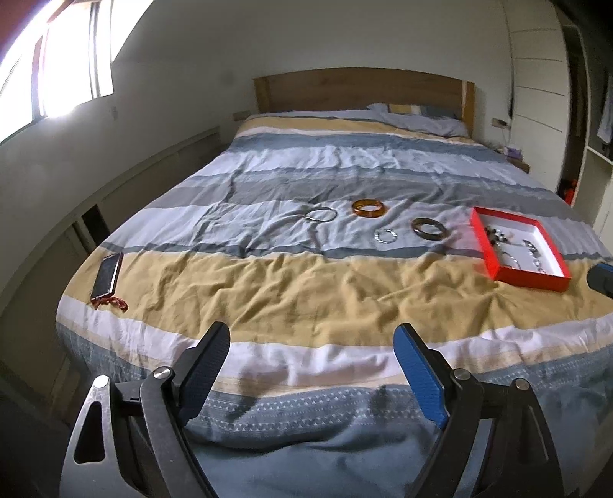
Q1. Camera-to-point (249, 411) range? Use centimeters. Tell me briefly.
A1. The camera is 21.3 centimeters from point (249, 411).

Q2. What's the depth of point (463, 144) in this frame? Use centimeters. Tell me briefly.
A2. 110.6 centimeters, roughly.

Q3. what is distance of point (222, 199) to the camera
Use centimeters. Tell me briefly.
A3. Approximately 60.2 centimeters.

Q4. Depth reading at point (309, 462)? Use centimeters. Tell me briefly.
A4. 16.6 centimeters, roughly.

Q5. Straight-line distance, point (513, 263) to point (199, 296)? Use centimeters. Tell me briefly.
A5. Somewhere around 57.9 centimeters.

